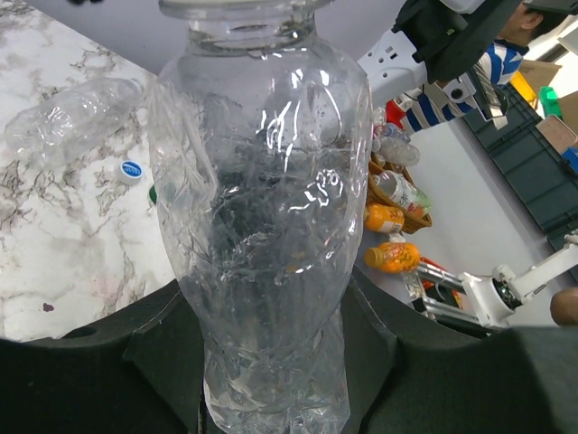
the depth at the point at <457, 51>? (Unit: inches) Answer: It's about 14.8 in away.
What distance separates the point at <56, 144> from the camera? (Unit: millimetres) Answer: The point at <56, 144> sits about 392 mm away.
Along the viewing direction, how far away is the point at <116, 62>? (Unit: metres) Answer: It's roughly 0.581 m from the lens.
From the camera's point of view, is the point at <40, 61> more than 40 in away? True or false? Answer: False.
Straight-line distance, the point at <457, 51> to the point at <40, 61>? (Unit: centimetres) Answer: Approximately 52.9 cm.
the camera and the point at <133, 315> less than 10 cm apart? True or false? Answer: True.
